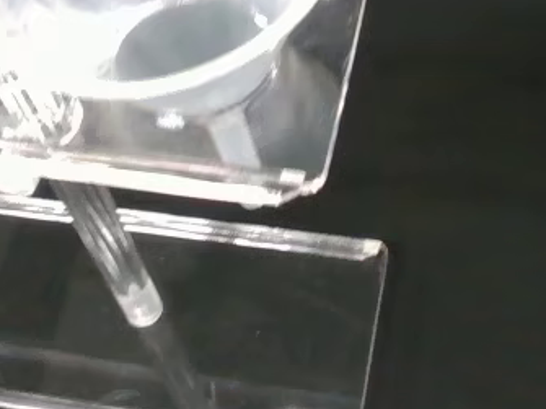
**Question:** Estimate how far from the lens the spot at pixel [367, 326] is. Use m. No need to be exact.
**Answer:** 0.42 m

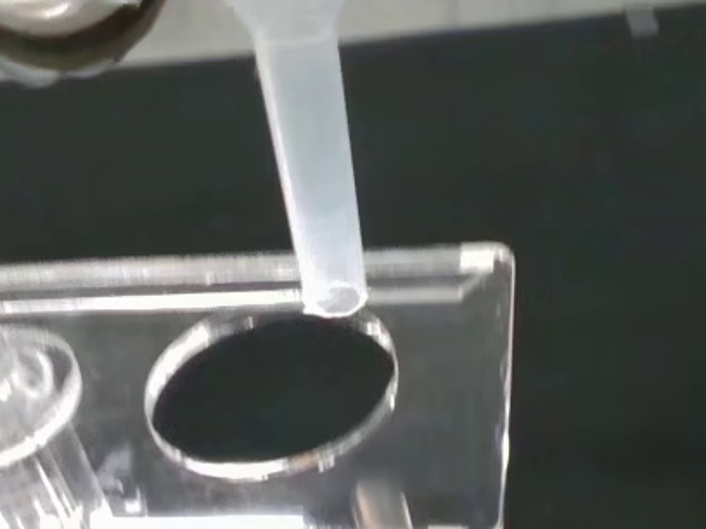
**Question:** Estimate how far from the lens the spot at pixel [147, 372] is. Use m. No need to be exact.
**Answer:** 0.20 m

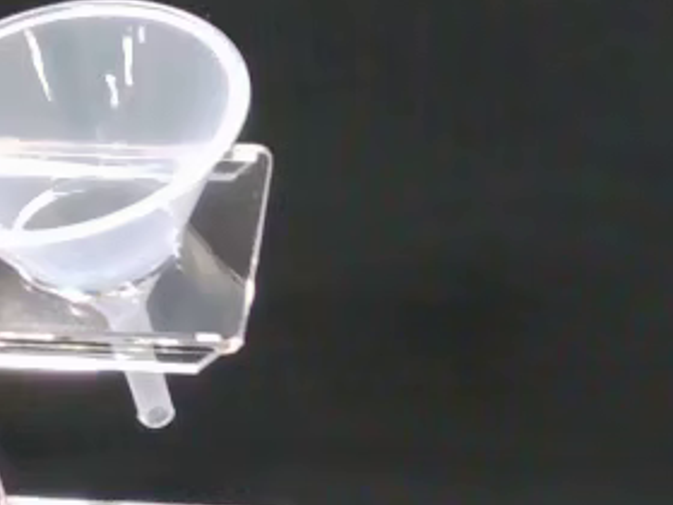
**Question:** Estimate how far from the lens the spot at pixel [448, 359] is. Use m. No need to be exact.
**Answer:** 0.59 m

